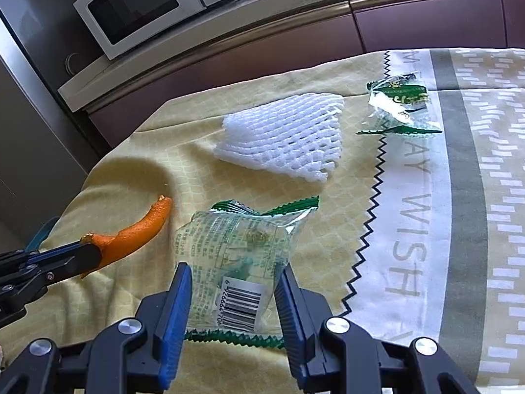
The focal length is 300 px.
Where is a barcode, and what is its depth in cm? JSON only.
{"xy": [238, 305], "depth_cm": 11.0}
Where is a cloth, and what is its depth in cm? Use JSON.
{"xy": [474, 236], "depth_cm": 11.9}
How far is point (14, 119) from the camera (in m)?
0.694
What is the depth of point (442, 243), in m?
0.128
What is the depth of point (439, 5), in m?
0.371
